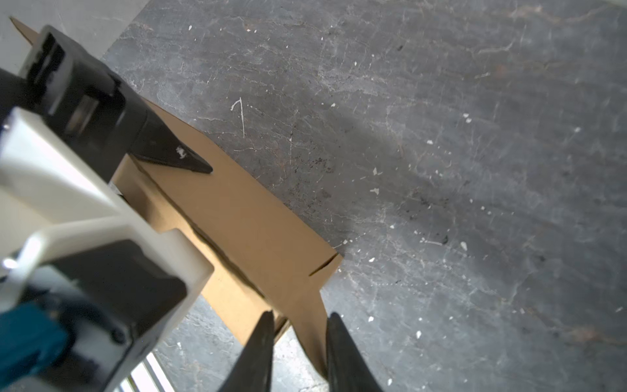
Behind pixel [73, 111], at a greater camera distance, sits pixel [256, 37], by two hundred eighty-seven millimetres.
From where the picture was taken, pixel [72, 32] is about four hundred seventy-three millimetres away.
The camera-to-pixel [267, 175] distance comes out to three hundred nineteen millimetres.
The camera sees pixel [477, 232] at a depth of two hundred forty-eight millimetres.
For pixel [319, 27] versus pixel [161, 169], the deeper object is pixel [319, 27].
